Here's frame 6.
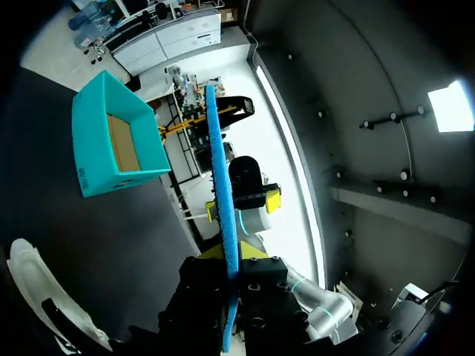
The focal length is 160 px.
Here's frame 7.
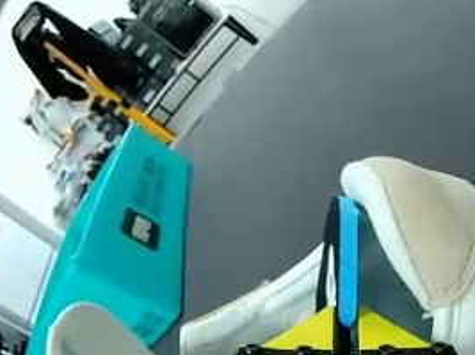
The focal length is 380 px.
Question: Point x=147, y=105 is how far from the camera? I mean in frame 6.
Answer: 1.7 feet

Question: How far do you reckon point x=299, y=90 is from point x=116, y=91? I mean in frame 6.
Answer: 11.1 feet

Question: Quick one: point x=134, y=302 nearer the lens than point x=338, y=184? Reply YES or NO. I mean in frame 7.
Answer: NO

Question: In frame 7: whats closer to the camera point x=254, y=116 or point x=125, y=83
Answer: Point x=254, y=116

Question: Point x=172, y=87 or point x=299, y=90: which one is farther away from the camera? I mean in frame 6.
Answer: Point x=299, y=90

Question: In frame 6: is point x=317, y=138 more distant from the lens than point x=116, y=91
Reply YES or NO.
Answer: YES

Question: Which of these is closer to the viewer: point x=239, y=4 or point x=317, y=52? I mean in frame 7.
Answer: Point x=317, y=52

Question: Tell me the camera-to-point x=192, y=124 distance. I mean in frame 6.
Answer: 7.5 feet

